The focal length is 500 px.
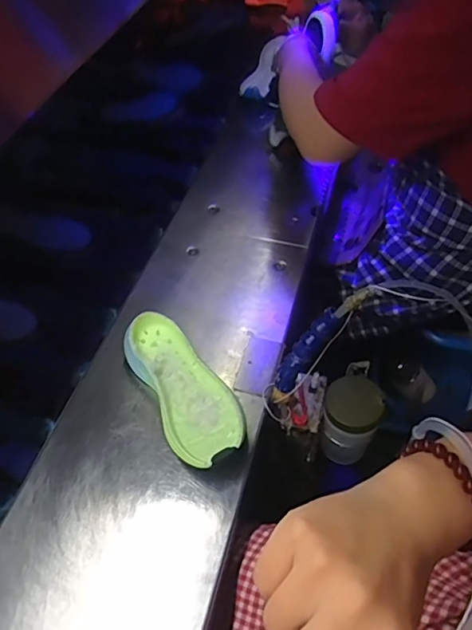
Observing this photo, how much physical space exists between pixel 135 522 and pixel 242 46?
125.9cm

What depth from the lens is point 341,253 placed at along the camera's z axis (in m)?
0.966

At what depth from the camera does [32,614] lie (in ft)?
1.544

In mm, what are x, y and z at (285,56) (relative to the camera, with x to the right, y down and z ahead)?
(75, -394, 758)

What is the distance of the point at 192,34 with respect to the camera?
52.77 inches

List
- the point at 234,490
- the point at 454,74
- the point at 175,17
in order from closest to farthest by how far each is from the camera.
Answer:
the point at 234,490 → the point at 454,74 → the point at 175,17

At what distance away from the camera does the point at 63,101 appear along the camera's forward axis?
1.038 meters

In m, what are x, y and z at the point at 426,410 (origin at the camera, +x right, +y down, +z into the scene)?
(0.463, 0.232, 1.211)

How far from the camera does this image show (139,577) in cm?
49.2

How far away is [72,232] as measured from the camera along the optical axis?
837 millimetres

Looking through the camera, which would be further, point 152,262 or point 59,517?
point 152,262

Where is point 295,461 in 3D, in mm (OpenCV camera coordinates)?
(90, 221, 753)

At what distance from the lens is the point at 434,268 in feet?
2.642

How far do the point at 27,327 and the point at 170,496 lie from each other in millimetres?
354

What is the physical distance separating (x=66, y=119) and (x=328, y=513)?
3.412ft

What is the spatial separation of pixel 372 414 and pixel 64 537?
14.92 inches

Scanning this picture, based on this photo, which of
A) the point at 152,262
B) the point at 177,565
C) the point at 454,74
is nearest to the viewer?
the point at 177,565

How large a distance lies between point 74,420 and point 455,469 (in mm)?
461

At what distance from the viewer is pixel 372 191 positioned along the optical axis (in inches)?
40.43

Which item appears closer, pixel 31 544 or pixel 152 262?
pixel 31 544

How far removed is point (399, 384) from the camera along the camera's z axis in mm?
1188

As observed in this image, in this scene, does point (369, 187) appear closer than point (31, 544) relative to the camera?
No

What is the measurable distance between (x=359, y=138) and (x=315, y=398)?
1.128ft
